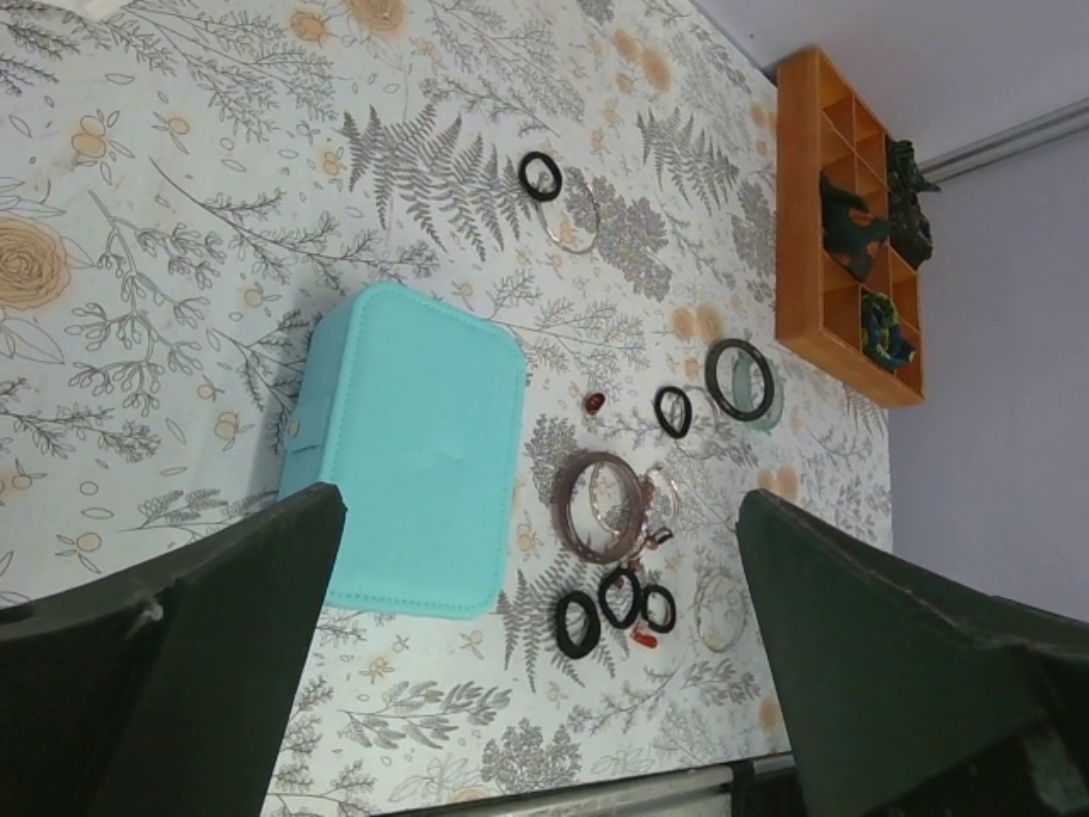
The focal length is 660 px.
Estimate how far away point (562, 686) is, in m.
0.432
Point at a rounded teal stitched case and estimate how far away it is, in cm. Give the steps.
Position in the image: (405, 417)
Endpoints: (384, 610), (417, 295)
Apparent size = √((417 − 384)² + (610 − 295)²) = 317 px
Real size ≈ 15.3 cm
Depth = focal length × real size ÷ apparent size = 660 × 15.3 ÷ 317 = 31.9 cm
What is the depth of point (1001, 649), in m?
0.064
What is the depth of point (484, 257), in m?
0.438
